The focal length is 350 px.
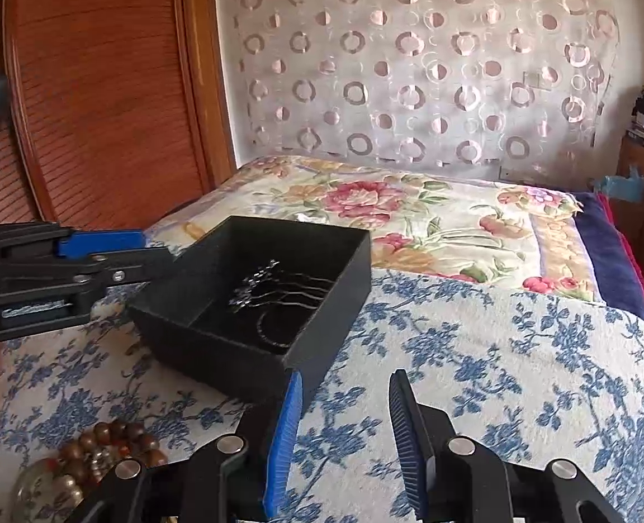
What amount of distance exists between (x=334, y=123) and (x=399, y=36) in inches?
26.76

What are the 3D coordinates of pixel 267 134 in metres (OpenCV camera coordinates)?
(-0.371, -0.853, 2.193)

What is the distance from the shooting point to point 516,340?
0.692 ft

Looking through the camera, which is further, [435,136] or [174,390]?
[435,136]

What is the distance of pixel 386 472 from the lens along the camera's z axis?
0.490ft

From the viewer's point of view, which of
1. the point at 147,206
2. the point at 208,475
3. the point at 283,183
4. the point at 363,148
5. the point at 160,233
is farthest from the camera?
the point at 363,148

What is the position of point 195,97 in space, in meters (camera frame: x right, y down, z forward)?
(-0.506, -0.661, 1.201)

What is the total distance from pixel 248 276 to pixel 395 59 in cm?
184.9

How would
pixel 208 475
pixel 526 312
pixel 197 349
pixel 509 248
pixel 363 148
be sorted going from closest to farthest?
pixel 208 475 < pixel 197 349 < pixel 526 312 < pixel 509 248 < pixel 363 148

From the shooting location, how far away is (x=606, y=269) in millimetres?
693

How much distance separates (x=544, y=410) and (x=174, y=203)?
4.294 feet

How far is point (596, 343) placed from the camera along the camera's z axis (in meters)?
0.193

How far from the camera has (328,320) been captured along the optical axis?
19.4cm

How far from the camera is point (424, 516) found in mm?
59

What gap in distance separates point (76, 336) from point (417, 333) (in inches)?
12.06

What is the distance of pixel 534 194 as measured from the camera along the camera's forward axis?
1.075m

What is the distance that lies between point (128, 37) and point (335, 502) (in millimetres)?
1288

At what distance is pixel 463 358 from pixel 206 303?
0.200m

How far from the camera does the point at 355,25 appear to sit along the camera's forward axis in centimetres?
162.2

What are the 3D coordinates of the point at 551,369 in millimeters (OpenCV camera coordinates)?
(152, 69, 184)

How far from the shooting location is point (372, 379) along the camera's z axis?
0.202 meters

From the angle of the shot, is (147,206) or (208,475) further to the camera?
(147,206)
